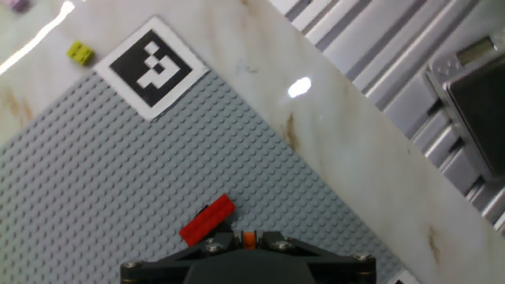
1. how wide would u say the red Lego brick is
Width-wise, the red Lego brick comes in at 1.6 centimetres.
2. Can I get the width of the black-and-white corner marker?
In reality, the black-and-white corner marker is 7.1 centimetres wide.
